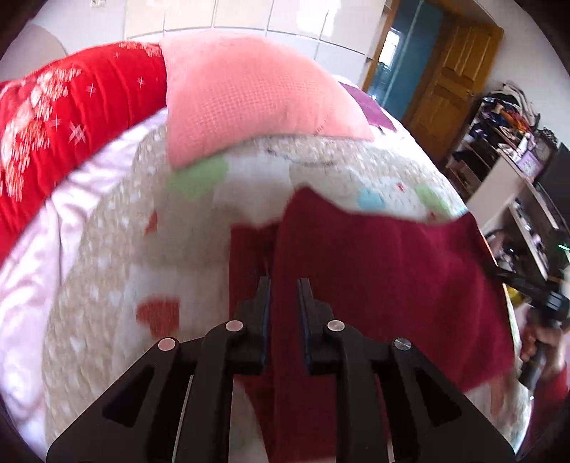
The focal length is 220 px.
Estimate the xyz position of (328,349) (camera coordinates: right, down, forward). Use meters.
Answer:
(0.017, 0.041, 0.069)

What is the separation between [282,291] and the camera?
0.168 m

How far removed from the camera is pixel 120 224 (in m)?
0.207

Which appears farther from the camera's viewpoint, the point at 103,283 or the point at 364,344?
the point at 103,283

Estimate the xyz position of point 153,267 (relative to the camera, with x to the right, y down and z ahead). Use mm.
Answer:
(-128, 33, 189)

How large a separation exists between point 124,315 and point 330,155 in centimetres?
38.0

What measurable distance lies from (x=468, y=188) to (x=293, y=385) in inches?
88.74

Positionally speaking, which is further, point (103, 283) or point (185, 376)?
point (103, 283)

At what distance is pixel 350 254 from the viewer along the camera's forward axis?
19.3cm

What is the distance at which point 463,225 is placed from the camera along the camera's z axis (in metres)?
0.267

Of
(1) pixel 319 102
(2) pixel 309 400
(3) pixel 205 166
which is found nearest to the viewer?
(2) pixel 309 400

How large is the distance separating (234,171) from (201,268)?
5.72 inches

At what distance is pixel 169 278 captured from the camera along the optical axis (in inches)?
7.38

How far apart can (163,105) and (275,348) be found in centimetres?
51.7

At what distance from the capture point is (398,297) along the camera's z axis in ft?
0.587

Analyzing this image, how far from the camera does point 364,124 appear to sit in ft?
1.313

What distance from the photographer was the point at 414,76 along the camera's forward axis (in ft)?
6.667

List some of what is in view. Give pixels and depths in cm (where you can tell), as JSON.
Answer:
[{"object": "pink pillow", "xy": [249, 99], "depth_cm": 26.2}, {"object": "red blanket", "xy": [71, 106]}, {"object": "dark red garment", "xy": [374, 267], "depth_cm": 18.9}, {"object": "heart-patterned quilt", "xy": [106, 267], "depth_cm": 17.2}, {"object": "wooden door", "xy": [452, 82]}]
